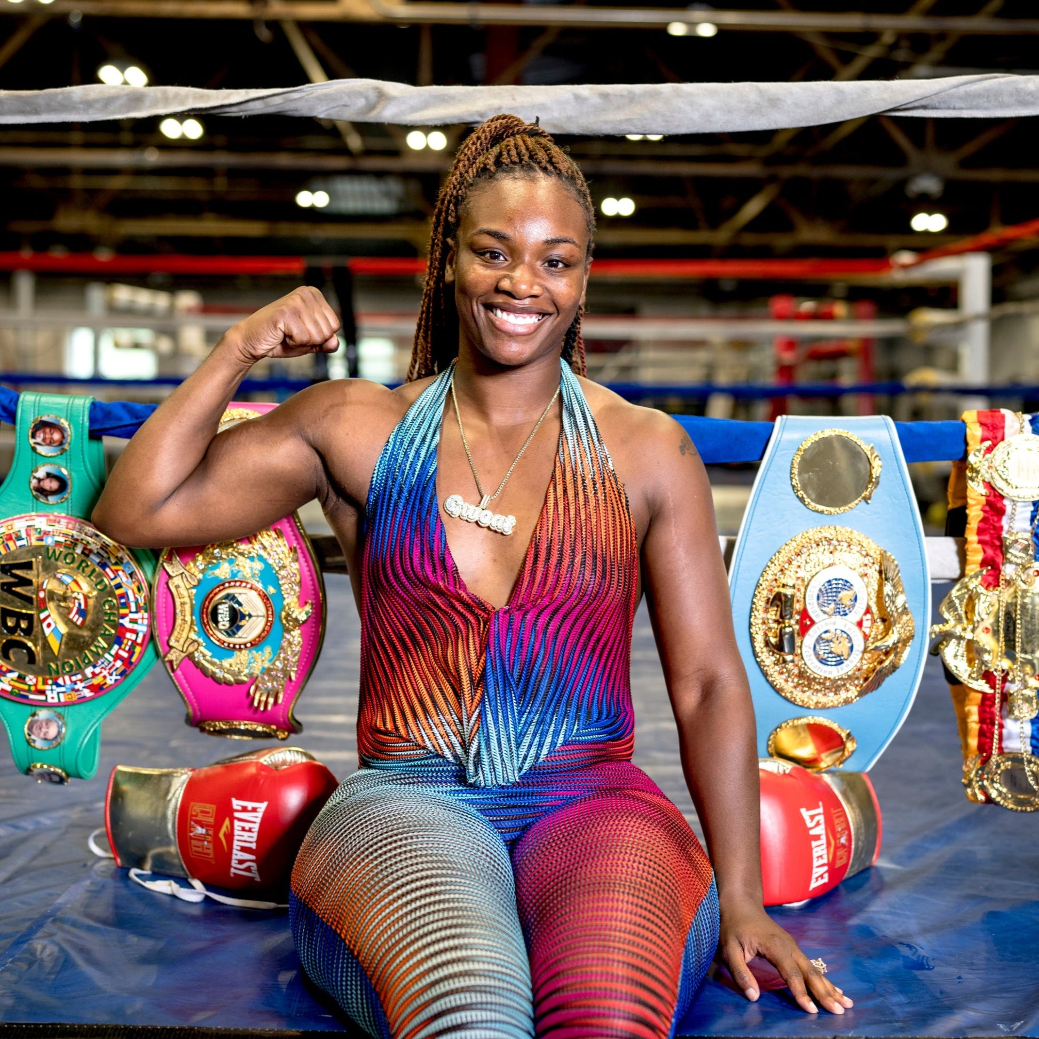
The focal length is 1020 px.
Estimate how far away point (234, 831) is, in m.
1.447
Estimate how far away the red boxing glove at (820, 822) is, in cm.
145.0
